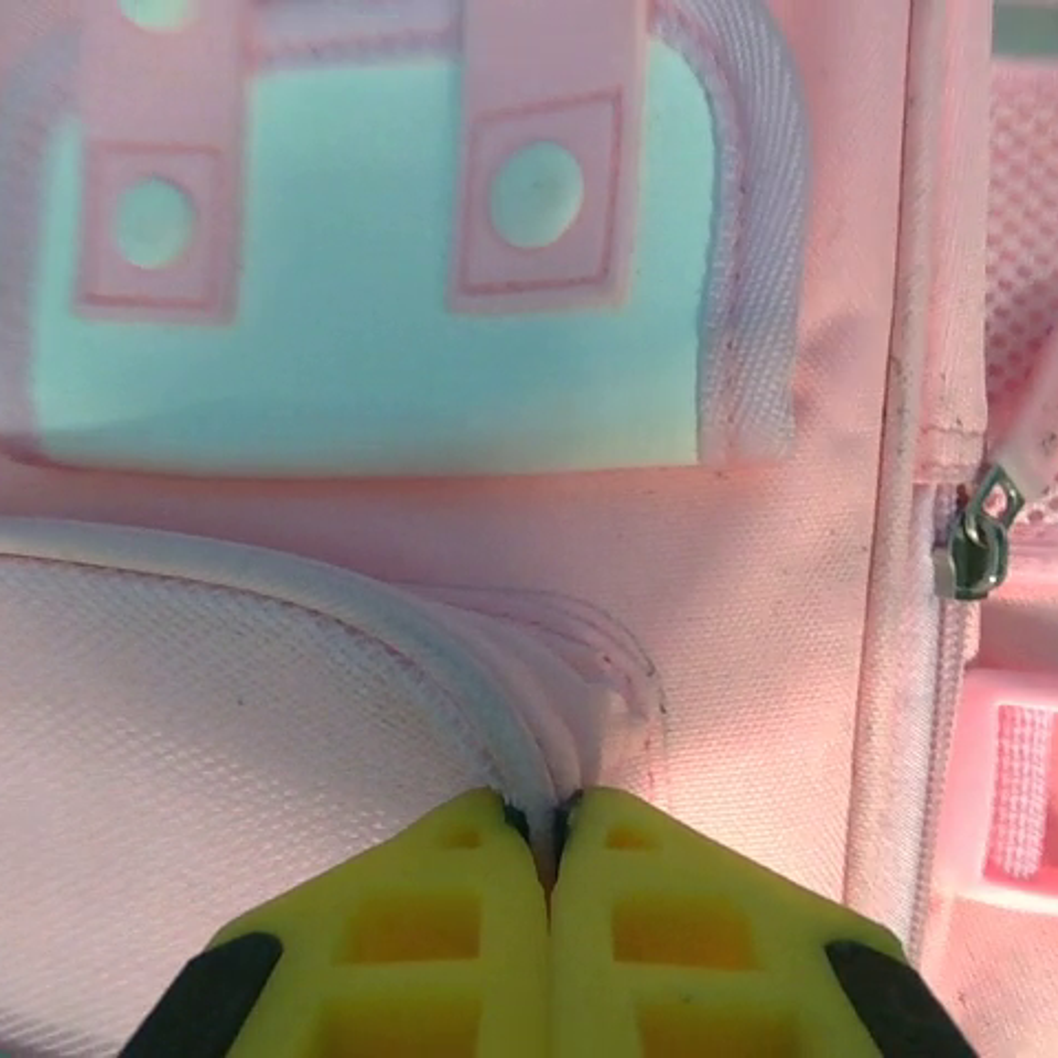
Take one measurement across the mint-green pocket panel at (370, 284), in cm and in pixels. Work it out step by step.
Actual span ≈ 5.3 cm
Endpoints: (361, 64), (379, 471)
Span in pixels = √((379 − 361)² + (471 − 64)²) = 407 px
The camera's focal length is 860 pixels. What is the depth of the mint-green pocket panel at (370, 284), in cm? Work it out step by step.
Depth = focal length × actual span ÷ span in pixels = 860 × 5.3 ÷ 407 = 11.2 cm
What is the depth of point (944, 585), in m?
0.113
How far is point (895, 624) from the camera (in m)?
0.113
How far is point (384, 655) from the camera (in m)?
0.091
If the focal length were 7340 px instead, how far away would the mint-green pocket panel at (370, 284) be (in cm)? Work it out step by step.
Depth = focal length × actual span ÷ span in pixels = 7340 × 5.3 ÷ 407 = 95.6 cm
